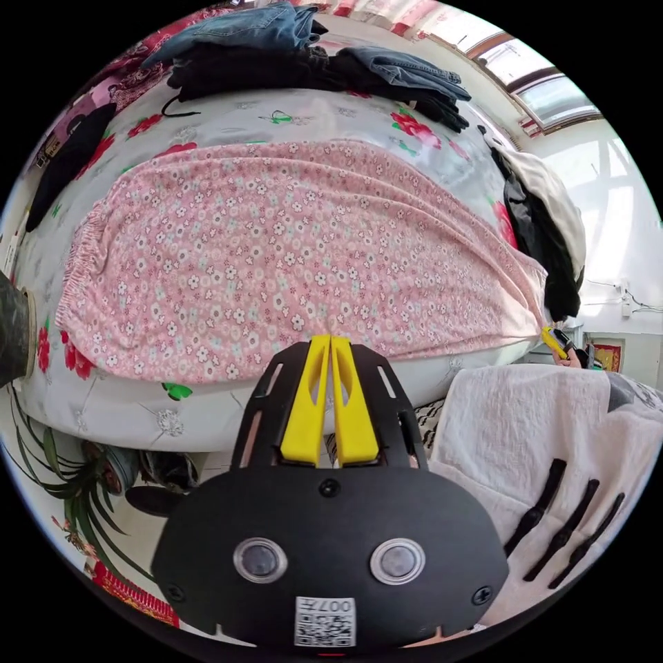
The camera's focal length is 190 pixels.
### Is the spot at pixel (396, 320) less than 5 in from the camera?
no

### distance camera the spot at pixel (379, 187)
8.3 in

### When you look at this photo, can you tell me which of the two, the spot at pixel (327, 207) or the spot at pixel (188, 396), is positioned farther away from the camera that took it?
the spot at pixel (327, 207)

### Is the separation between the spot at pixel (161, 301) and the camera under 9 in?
yes

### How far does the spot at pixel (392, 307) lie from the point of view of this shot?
8.1 in

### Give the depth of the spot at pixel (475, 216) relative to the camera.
10.8 in

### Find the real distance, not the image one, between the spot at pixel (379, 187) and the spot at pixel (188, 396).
13.2 in

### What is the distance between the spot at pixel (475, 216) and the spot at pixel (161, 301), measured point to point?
19.7 in

